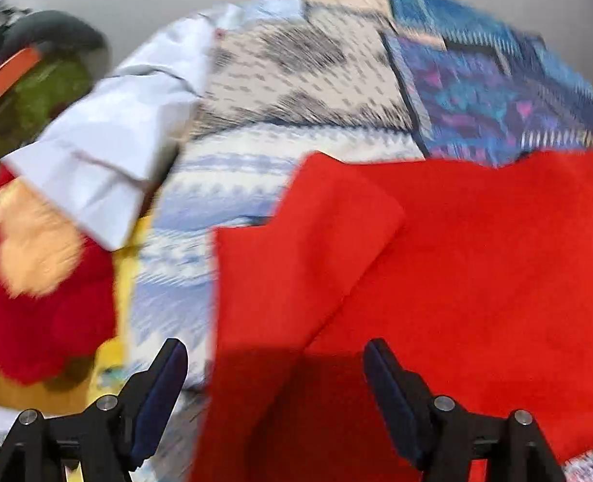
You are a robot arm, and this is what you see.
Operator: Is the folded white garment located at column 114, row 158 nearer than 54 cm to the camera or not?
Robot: yes
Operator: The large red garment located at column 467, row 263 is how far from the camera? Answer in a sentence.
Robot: I'd say 16.6 cm.
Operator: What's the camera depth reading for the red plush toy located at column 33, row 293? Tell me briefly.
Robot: Estimated at 18.6 cm.
